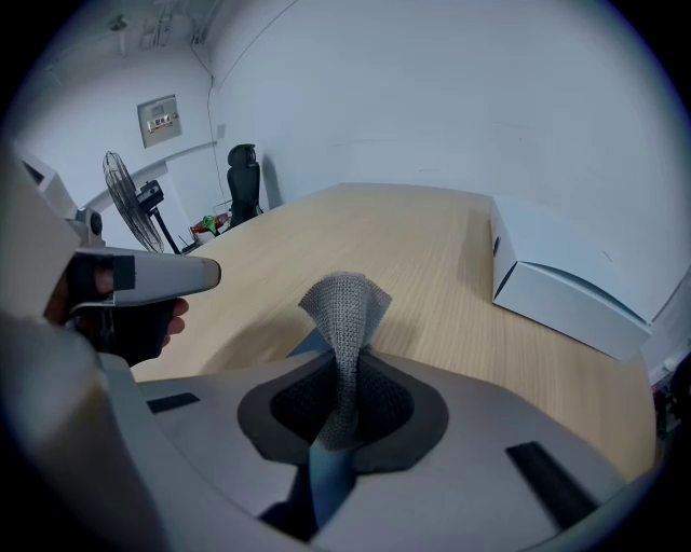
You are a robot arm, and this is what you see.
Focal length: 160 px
**Question:** Find the table. Give the pixel, then the depth in centimetres.
**Answer:** <432, 259>, 22.2cm

**Question:** please estimate depth for pixel <211, 360>
(Unit: centimetres)
**Answer:** 13.4cm.

**Question:** How much distance separates the camera from pixel <211, 165> (centimetres)?
**Answer:** 145.1cm.

